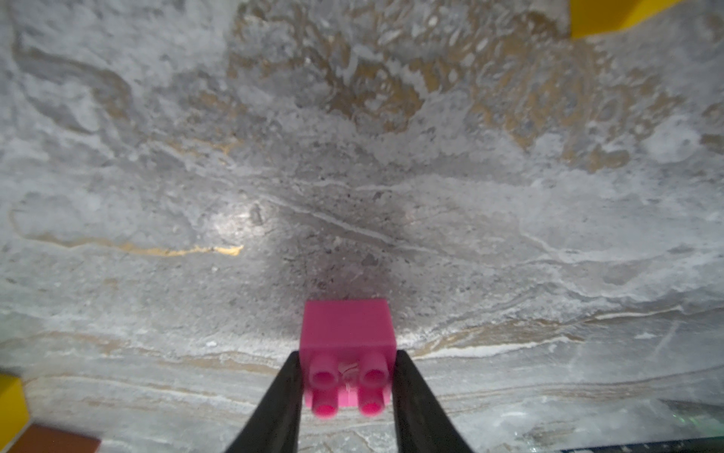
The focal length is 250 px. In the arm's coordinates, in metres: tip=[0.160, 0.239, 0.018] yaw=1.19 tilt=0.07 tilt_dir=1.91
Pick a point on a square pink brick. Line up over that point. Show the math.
Square pink brick: pixel (346, 333)
Spot straight below the gripper: (352, 366)
Error right in the picture ≈ -0.002 m
Error up in the picture ≈ 0.018 m
Picture right, in the arm's axes = (cos(yaw), sin(yaw)) = (cos(1.19), sin(1.19)) = (0.372, 0.928)
Picture up, in the arm's axes = (-sin(yaw), cos(yaw)) = (-0.928, 0.372)
Move = error right × picture right + error up × picture up = -0.002 × (0.372, 0.928) + 0.018 × (-0.928, 0.372) = (-0.017, 0.005) m
New position = tip + move = (0.160, 0.239) + (-0.017, 0.005) = (0.143, 0.244) m
Length of the move = √((-0.017)² + 0.005²) = 0.018 m
Lined up before the move (within 0.02 m)? 0.018 < 0.02, so yes
